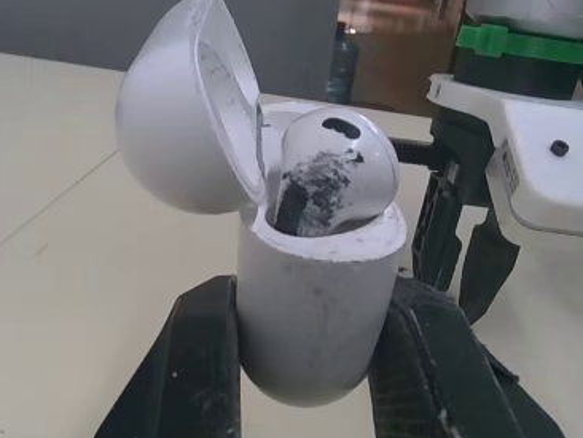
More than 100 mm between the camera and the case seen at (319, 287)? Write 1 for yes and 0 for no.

0

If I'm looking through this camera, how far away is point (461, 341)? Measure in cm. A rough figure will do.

about 7 cm

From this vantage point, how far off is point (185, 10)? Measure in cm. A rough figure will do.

about 8 cm

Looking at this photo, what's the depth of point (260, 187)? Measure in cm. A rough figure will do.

about 7 cm

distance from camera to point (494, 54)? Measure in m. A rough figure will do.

about 0.25 m

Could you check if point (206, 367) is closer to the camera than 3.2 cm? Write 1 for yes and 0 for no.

0

